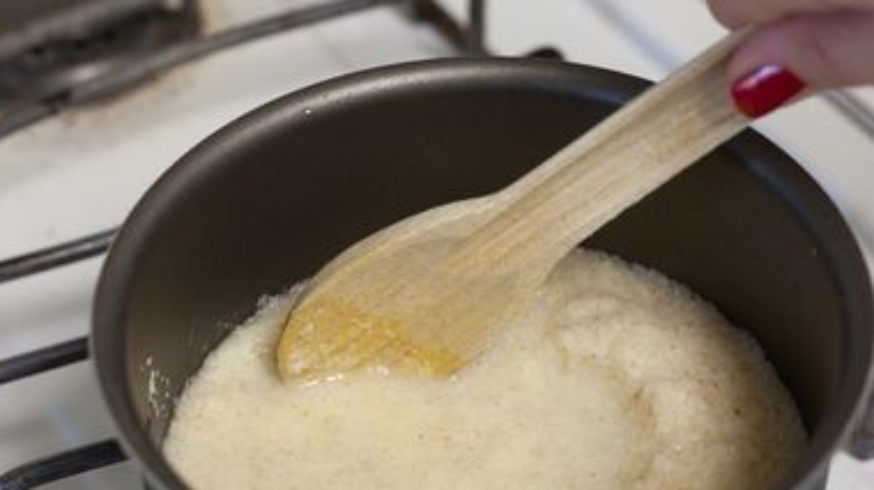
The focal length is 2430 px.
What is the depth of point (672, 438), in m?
0.56
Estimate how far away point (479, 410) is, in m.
0.58
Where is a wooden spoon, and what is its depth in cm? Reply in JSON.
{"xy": [497, 240], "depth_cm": 56.6}
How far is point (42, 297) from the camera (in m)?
0.65
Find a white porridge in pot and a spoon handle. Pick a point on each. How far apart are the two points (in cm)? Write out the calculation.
White porridge in pot: pixel (500, 440), depth ≈ 56.9 cm
Spoon handle: pixel (615, 164), depth ≈ 54.9 cm
Gap in the image plane ≈ 6.8 cm
Depth gap = 56.9 - 54.9 = 2.0 cm
Distance = sqrt(gap in the image plane^2 + depth gap^2) = sqrt(6.8^2 + 2.0^2) = 7.1 cm
